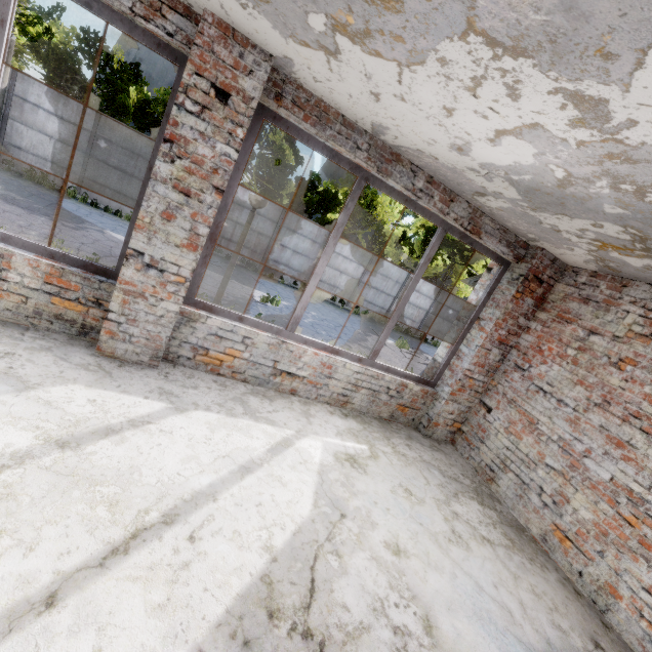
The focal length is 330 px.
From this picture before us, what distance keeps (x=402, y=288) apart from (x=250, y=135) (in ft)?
61.4

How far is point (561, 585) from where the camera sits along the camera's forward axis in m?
3.33

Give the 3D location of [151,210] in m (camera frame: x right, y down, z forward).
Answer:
(-1.59, -1.05, 2.99)

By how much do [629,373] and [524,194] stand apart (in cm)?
239

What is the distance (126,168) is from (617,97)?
59.1 ft

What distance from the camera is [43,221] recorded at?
9807mm

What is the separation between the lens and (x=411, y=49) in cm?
190

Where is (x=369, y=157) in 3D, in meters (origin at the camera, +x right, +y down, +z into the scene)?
(0.47, -1.82, 3.54)

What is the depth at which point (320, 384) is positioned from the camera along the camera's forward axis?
4.47m

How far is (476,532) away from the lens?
3.50 metres

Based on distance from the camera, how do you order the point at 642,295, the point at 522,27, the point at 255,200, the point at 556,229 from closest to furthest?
1. the point at 522,27
2. the point at 556,229
3. the point at 642,295
4. the point at 255,200

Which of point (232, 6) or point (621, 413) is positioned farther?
point (621, 413)

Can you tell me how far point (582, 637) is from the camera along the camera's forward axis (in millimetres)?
2833

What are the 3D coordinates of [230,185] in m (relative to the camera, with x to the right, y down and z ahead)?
(-0.98, -1.45, 3.37)

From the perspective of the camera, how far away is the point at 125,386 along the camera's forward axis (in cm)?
309

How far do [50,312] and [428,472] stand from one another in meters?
4.60

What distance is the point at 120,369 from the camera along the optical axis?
329 cm

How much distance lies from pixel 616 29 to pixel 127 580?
131 inches

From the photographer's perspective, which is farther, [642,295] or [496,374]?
[496,374]

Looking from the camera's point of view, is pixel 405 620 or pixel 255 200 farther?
pixel 255 200

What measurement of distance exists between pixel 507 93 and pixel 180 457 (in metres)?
3.33

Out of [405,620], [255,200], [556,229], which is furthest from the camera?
[255,200]

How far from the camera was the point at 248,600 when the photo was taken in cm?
192
